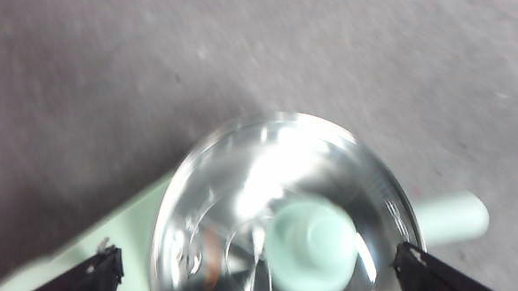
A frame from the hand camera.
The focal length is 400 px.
Looking down the gripper's axis, how far ahead of the tips is the knob at column 310, row 247?
Options: 9.6 cm | 18.2 cm | 5.1 cm
5.1 cm
Would a move to the left bring the gripper in line with the knob at column 310, row 247?
Options: No | Yes
No
